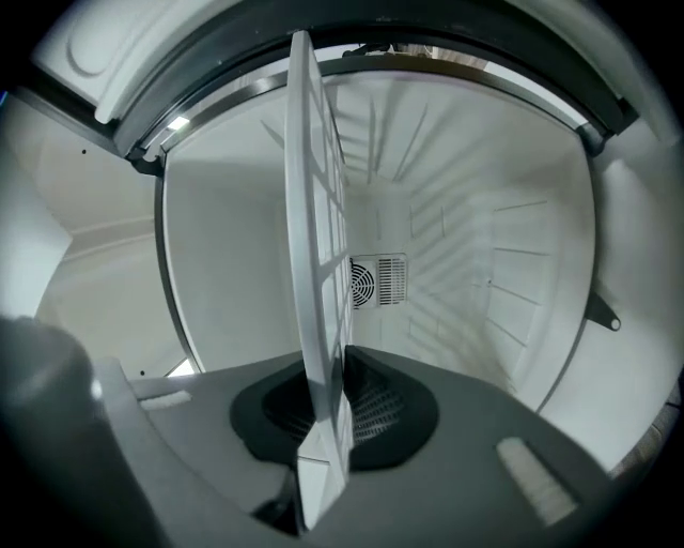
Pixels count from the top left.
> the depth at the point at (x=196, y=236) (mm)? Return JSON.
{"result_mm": 147}
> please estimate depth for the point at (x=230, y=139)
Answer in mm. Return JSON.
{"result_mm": 110}
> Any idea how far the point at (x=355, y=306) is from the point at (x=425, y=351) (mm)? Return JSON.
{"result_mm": 183}
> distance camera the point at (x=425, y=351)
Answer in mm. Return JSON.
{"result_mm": 295}
